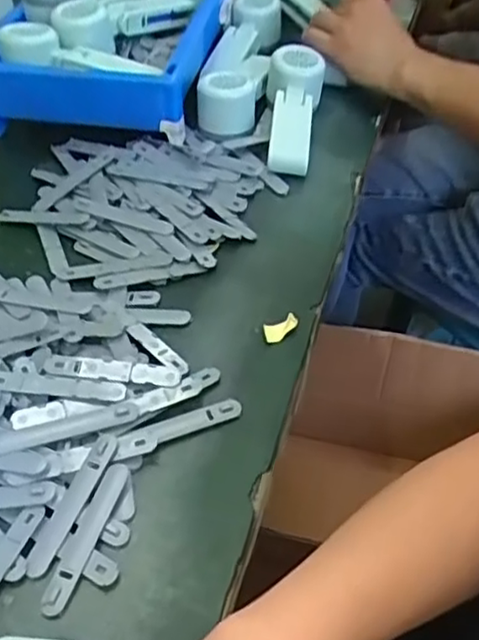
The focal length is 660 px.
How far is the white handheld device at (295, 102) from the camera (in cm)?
68.4
